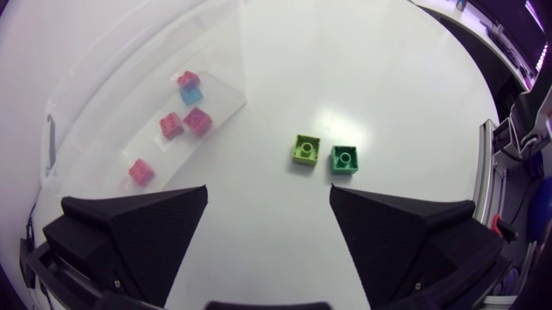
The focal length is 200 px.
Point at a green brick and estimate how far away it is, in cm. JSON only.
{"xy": [307, 143], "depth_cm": 24.0}
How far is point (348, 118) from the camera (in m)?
0.27
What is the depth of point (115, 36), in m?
0.19
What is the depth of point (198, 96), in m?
0.21
